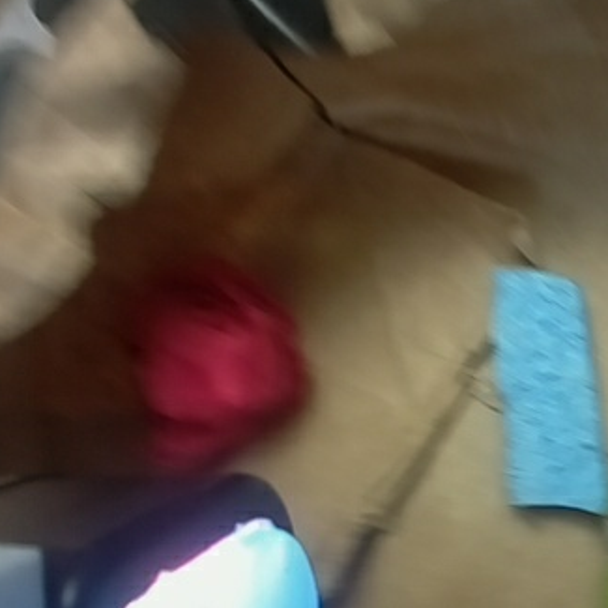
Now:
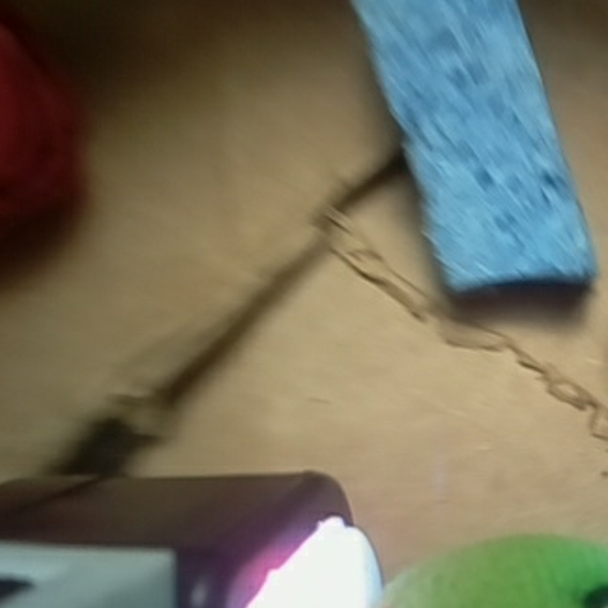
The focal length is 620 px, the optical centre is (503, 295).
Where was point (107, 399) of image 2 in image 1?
[363, 517]
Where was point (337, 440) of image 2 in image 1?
[496, 517]
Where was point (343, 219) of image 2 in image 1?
[475, 373]
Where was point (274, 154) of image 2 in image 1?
[423, 334]
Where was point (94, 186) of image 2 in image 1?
[315, 370]
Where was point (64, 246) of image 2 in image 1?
[306, 413]
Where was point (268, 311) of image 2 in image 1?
[440, 441]
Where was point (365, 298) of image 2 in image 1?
[497, 425]
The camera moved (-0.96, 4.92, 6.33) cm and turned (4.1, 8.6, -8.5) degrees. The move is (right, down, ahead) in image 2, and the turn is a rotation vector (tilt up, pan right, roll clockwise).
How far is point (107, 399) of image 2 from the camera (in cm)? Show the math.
In image 1: (363, 517)
Lens distortion: too large to triangulate
Estimated depth ≈ 10.5 cm
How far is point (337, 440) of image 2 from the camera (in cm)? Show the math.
In image 1: (496, 517)
Lens distortion: small
Corrected for the turn = (496, 517) rotated by (-4.1, -8.6, 8.5) degrees = (363, 562)
Disparity in y = 562 − 440 = 122 px
Pixels from centre = 562 − 295 = 267 px
Depth = (focal length × move down − pixels from centre × move ahead) ÷ disparity = (620 × 4.92 − 267 × 6.33) ÷ 122 = (3050.4 − 1690.11) ÷ 122 = 1360.29 ÷ 122 = 11.1 cm
